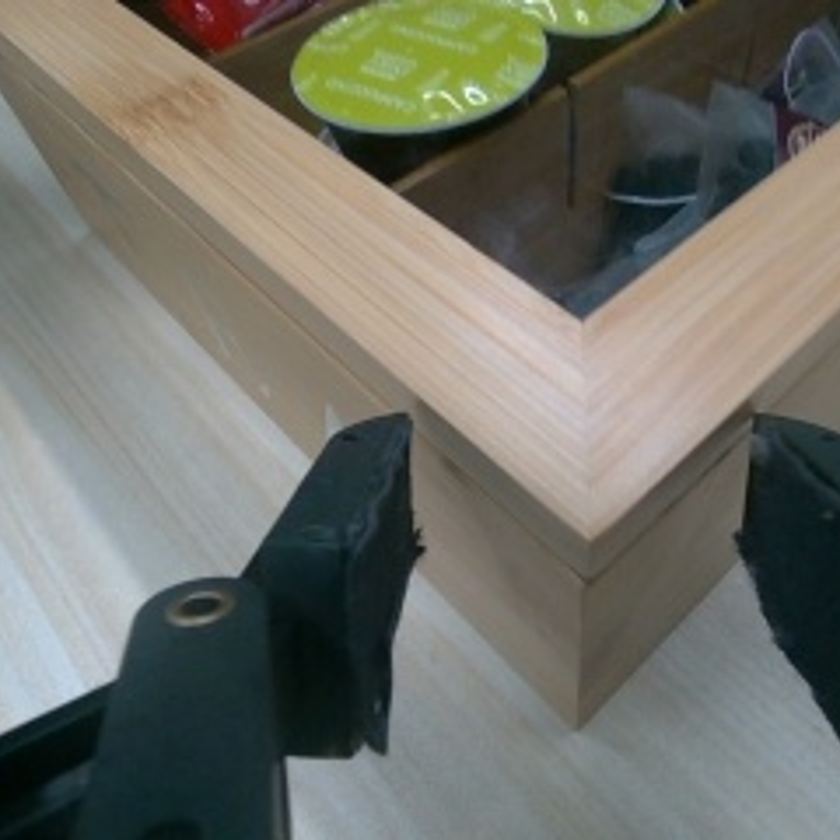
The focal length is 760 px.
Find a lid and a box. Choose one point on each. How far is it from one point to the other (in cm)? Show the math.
Lid: pixel (407, 68), depth ≈ 15.3 cm
Box: pixel (362, 320), depth ≈ 10.1 cm
Difference across the image ≈ 5.8 cm
Depth difference = 15.3 - 10.1 = 5.2 cm
Straight-line distance = √(difference across the image² + depth difference²) = √(5.8² + 5.2²) = 7.8 cm
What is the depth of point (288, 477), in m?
0.196
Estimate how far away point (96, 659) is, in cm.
17.0
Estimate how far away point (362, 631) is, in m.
0.072
